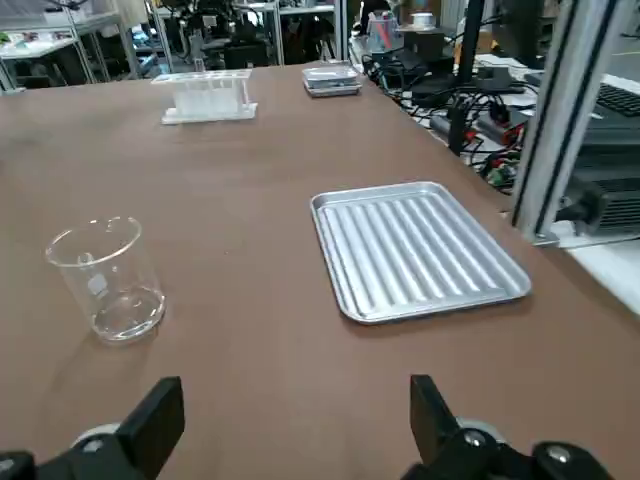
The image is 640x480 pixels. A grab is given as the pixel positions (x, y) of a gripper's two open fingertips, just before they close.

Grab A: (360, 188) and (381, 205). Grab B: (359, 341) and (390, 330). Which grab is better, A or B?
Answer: A

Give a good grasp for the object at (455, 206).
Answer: [[302, 248], [350, 247]]

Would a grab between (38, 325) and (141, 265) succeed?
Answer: No

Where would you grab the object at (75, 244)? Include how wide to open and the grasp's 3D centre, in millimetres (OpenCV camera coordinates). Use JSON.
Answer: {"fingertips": [[59, 293], [158, 254]], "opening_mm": 90, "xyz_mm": [-200, 30, 366]}

